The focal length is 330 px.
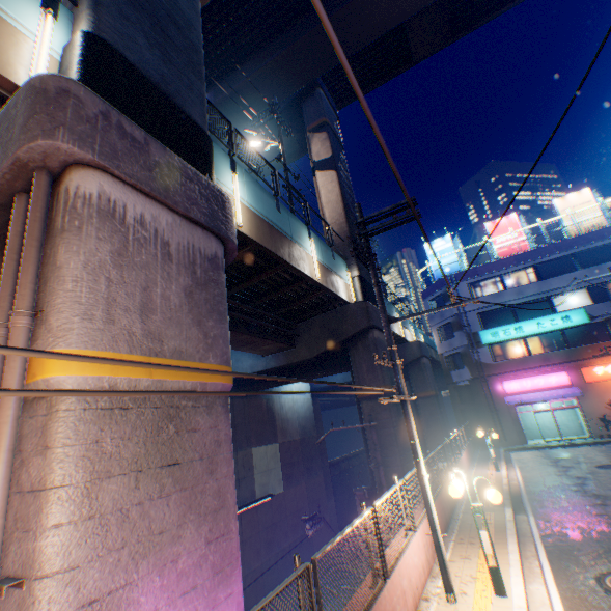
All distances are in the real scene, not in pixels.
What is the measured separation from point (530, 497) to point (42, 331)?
17.8m

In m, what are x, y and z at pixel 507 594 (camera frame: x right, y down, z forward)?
(4.18, 6.00, 6.95)

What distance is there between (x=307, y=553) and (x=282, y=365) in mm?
14313

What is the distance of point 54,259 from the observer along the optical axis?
4.30m

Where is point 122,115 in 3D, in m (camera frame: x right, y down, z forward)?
(-3.13, -3.24, 5.61)

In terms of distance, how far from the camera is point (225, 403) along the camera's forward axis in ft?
19.8

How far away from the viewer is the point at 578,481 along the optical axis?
15291 mm

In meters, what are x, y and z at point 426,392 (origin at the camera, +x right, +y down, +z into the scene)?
(9.87, 7.14, 27.33)

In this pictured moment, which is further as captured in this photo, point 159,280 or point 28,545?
point 159,280

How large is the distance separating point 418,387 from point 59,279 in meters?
27.6

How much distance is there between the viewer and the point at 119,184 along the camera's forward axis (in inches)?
206

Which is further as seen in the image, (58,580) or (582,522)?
(582,522)

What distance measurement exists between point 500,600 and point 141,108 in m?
12.0

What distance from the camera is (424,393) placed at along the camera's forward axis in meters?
27.4

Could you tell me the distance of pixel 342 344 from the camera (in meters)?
17.2

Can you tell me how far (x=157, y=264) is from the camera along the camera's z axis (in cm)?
544

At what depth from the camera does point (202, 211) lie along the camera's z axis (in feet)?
22.4

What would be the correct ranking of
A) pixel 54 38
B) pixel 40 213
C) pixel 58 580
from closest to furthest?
pixel 58 580 < pixel 40 213 < pixel 54 38

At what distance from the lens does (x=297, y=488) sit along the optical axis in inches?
922

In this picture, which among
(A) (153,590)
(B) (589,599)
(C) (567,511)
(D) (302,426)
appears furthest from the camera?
(D) (302,426)

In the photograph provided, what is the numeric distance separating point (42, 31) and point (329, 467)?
115ft

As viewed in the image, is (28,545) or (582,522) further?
(582,522)

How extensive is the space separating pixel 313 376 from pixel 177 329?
14055 mm
